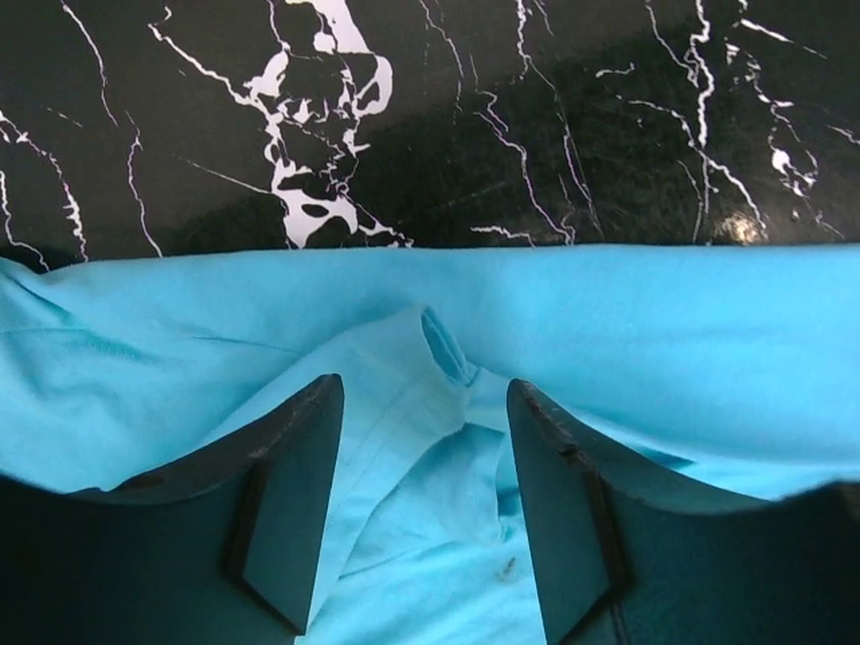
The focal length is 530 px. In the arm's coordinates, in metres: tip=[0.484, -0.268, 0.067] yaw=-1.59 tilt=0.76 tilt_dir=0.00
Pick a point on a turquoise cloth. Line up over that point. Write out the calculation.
Turquoise cloth: pixel (712, 359)
Spot straight below the gripper: (427, 381)
Offset right in the picture ≈ 0.105 m
Offset up in the picture ≈ 0.004 m
Picture right, in the arm's axes = (cos(yaw), sin(yaw)) = (cos(-1.59), sin(-1.59)) = (-0.019, -1.000)
Picture up, in the arm's axes = (-sin(yaw), cos(yaw)) = (1.000, -0.019)
Move = offset right * picture right + offset up * picture up = 0.105 * (-0.019, -1.000) + 0.004 * (1.000, -0.019) = (0.002, -0.105) m
Goal = tip + move = (0.484, -0.268) + (0.002, -0.105) = (0.486, -0.373) m
Length of the move = sqrt(0.002^2 + (-0.105)^2) = 0.105 m
Lined up already (within 0.02 m)? 0.105 >= 0.02, so no
